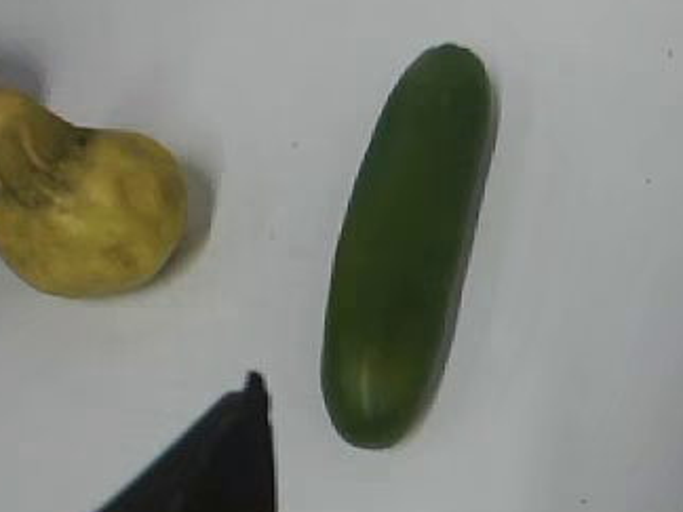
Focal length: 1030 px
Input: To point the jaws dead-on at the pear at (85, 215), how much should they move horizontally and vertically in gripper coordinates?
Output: 14.5 centimeters left; 8.2 centimeters down.
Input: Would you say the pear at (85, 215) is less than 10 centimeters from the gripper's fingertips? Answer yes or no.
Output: No.
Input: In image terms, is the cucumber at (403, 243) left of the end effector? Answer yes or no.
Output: Yes.
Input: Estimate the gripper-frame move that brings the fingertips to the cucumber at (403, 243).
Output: 2.6 centimeters left; 9.0 centimeters down; 25.2 centimeters forward.
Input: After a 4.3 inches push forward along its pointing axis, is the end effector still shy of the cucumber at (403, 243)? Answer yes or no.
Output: Yes.
